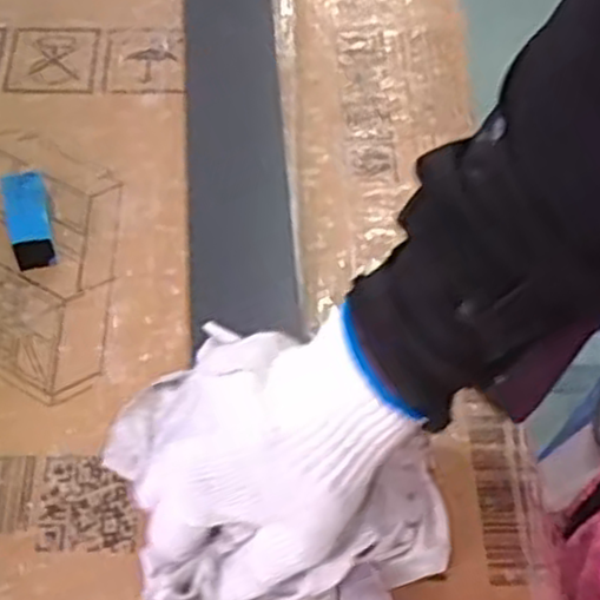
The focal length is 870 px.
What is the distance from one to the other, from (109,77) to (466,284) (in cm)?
37.2

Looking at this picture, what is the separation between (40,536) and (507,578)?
229 millimetres

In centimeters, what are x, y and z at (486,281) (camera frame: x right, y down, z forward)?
(6.8, -0.6, 33.4)

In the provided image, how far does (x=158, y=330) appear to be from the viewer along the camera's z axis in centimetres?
49.5

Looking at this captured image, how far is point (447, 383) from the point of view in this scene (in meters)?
0.352

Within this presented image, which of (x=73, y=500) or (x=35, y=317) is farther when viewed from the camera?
(x=35, y=317)

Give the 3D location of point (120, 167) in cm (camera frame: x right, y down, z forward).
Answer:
(-11.7, -8.6, 56.5)

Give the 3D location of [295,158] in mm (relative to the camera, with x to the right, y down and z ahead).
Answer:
(-4, -92, 582)

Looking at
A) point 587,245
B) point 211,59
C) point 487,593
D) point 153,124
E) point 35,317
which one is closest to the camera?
point 587,245

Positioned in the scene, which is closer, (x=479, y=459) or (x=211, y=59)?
(x=479, y=459)

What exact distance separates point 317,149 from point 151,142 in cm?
11.0

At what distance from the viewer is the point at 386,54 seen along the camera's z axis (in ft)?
2.091

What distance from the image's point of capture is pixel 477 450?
45.9 centimetres

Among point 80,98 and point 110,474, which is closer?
point 110,474

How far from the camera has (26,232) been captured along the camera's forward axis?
0.499m

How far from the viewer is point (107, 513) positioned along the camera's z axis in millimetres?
428

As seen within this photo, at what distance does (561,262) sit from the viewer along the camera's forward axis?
33.3 cm

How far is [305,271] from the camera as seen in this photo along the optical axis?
52.4cm

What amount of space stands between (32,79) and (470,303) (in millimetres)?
397

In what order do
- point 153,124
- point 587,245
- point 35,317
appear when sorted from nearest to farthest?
1. point 587,245
2. point 35,317
3. point 153,124

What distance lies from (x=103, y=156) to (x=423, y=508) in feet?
1.028

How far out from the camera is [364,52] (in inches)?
25.16
